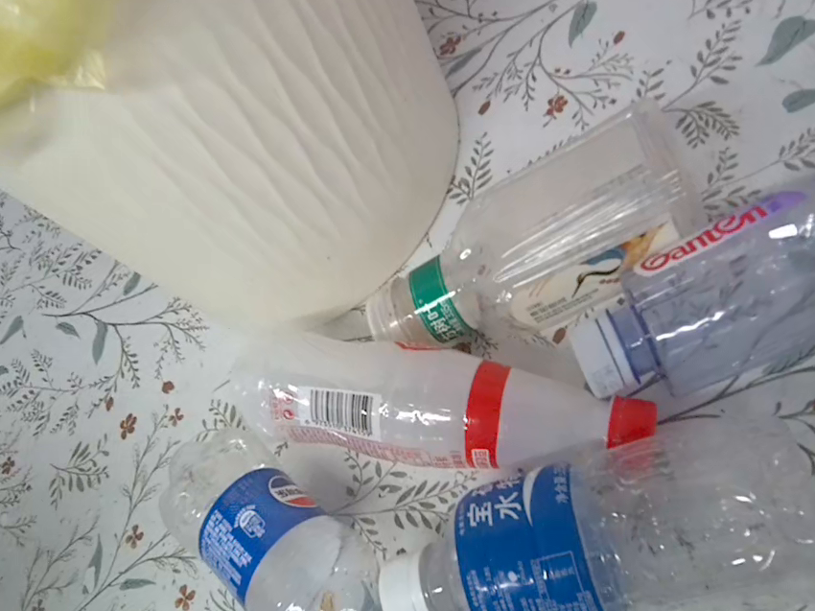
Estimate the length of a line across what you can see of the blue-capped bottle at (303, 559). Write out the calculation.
Physical size ≈ 5.9 cm
Endpoints: (245, 609), (349, 522)
Size in pixels = sqrt((349 - 245)^2 + (609 - 522)^2) = 136 px
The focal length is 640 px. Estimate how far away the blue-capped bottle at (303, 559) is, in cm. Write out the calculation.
Depth = focal length * physical size / size in pixels = 640 * 5.9 / 136 = 27.8 cm
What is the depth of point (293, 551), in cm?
28.6
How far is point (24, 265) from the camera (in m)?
0.609
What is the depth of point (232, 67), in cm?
25.6
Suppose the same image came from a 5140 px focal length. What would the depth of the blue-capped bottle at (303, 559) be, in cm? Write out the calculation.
Depth = focal length * physical size / size in pixels = 5140 * 5.9 / 136 = 223.0 cm
